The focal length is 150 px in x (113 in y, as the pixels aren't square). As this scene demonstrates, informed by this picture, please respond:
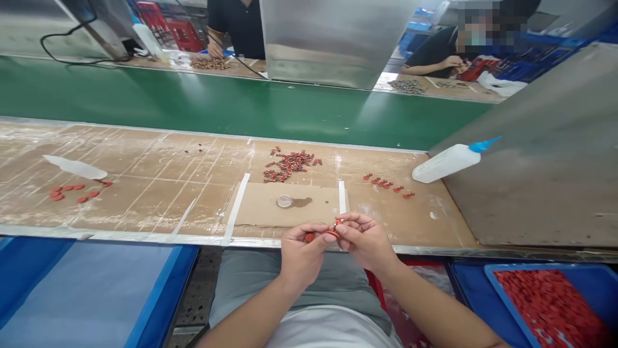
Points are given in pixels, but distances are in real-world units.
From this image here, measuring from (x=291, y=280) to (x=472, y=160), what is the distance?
20.07 inches

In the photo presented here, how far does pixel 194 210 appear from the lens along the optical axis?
370mm

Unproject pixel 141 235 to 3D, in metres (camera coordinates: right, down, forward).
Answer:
(-0.362, 0.171, 0.336)

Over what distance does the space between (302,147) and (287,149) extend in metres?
0.054

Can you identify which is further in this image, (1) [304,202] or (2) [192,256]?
(2) [192,256]

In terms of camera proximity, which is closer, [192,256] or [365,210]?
[365,210]

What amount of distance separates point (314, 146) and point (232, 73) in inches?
34.18

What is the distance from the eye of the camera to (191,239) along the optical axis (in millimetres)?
335

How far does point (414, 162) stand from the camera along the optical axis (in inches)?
20.82

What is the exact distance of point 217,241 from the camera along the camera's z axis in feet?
1.090

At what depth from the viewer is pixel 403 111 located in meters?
1.028

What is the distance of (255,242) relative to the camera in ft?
1.098

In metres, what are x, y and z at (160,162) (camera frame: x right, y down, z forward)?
(-0.431, -0.061, 0.451)

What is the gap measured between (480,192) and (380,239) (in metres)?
0.383

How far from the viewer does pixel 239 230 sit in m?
0.345

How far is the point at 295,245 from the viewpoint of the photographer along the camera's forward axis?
9.23 inches

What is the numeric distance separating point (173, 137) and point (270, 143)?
32.7cm

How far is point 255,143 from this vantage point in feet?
1.690

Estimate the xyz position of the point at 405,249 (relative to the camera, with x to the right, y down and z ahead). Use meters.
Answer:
(0.233, 0.220, 0.350)

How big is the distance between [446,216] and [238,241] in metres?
0.542

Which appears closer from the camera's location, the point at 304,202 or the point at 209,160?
the point at 304,202
